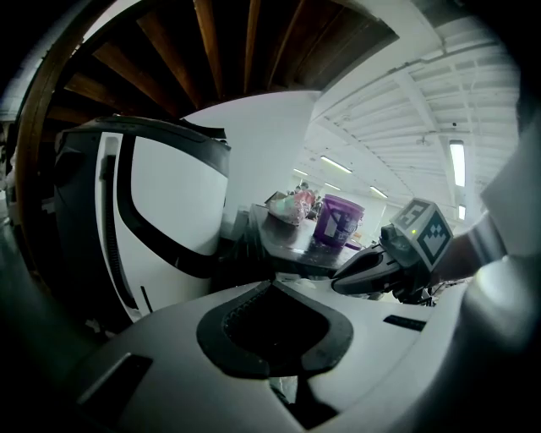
How much distance lies between the tub at (338, 222) and the surface at (173, 222), point to point? Answer: 50.8 cm.
Could you estimate how far the tub at (338, 222) is from the camera? Answer: 40.7 cm.
farther from camera: the surface at (326, 142) or the surface at (272, 134)? Answer: The surface at (326, 142).
depth from camera for the surface at (362, 125) Answer: 168.4 cm.
